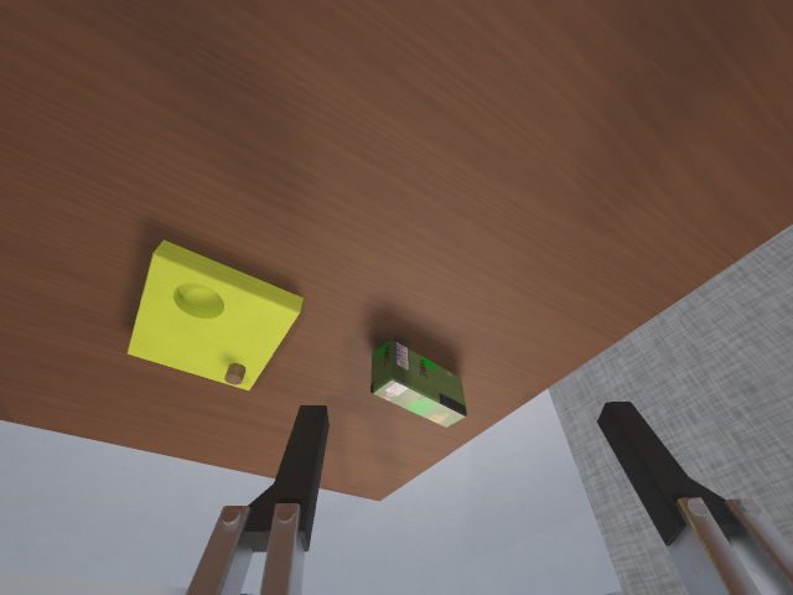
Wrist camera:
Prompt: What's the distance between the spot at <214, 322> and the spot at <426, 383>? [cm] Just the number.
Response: 10

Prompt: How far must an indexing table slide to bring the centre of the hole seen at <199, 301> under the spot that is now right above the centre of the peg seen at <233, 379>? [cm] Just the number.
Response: 5

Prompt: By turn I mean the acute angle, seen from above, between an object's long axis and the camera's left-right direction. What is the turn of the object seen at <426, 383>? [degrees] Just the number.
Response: 41

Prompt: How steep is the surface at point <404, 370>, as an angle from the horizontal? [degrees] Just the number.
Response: 90

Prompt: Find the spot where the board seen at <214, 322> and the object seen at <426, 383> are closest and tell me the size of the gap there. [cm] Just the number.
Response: 5

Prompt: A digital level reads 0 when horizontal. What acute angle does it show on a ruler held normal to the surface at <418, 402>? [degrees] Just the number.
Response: 90

